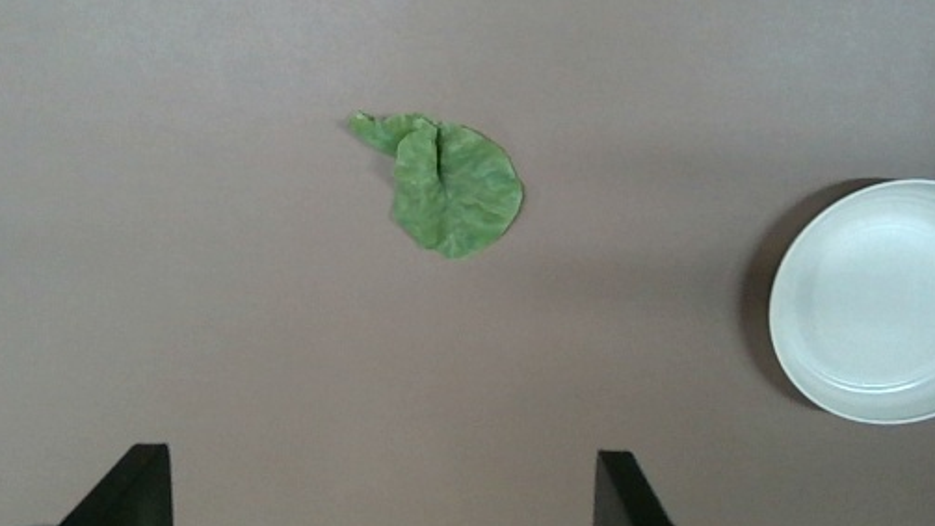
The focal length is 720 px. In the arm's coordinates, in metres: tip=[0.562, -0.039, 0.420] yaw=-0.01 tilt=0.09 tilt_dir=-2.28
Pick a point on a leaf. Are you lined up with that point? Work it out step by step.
Leaf: pixel (458, 188)
Going straight down, the gripper lands at: (446, 210)
Offset right in the image ≈ 0.010 m
Offset up in the image ≈ 0.018 m
Image right, in the arm's axes = (cos(yaw), sin(yaw)) = (cos(-0.01), sin(-0.01)) = (1.000, -0.010)
Image up, in the arm's axes = (-sin(yaw), cos(yaw)) = (0.010, 1.000)
Move = offset right * image right + offset up * image up = 0.010 * (1.000, -0.010) + 0.018 * (0.010, 1.000) = (0.010, 0.018) m
New position = tip + move = (0.562, -0.039) + (0.010, 0.018) = (0.572, -0.021) m
Distance to move = sqrt(0.010^2 + 0.018^2) = 0.021 m
Lined up (within 0.02 m)? 0.021 >= 0.02, so no
